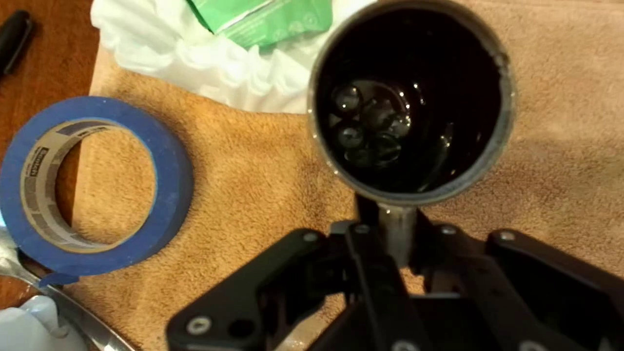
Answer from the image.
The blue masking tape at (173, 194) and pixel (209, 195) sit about 30 millimetres from each other.
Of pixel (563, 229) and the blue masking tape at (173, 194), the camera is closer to the blue masking tape at (173, 194).
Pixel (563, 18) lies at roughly 272 millimetres from the camera.
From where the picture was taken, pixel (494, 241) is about 118 millimetres away.
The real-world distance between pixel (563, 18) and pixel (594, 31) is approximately 26 millimetres.
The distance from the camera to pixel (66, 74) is 246 millimetres.
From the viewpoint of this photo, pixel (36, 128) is 215 millimetres away.
